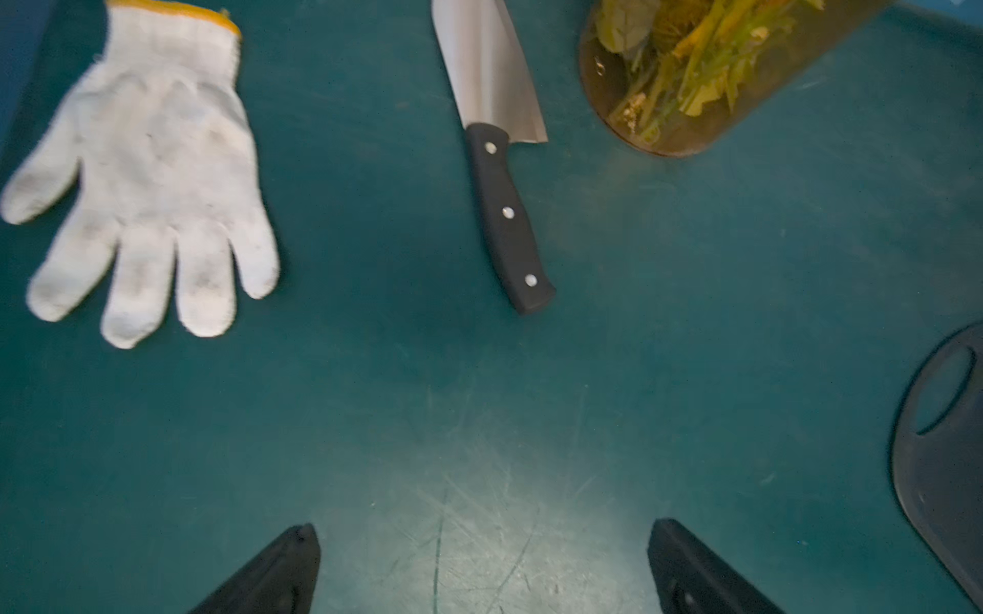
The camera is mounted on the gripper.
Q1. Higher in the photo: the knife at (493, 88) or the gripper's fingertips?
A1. the knife at (493, 88)

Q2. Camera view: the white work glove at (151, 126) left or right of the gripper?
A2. left

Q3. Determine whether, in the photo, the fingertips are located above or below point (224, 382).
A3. below

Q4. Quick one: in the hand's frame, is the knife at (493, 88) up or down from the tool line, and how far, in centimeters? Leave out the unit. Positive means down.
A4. -12.0

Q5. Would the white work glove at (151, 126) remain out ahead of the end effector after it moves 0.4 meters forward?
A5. no

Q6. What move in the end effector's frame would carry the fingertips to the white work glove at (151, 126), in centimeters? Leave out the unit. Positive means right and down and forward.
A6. (-21.7, -9.5, 19.2)

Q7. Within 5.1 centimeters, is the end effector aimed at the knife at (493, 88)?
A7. no

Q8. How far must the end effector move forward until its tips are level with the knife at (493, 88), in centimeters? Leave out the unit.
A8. 24.9

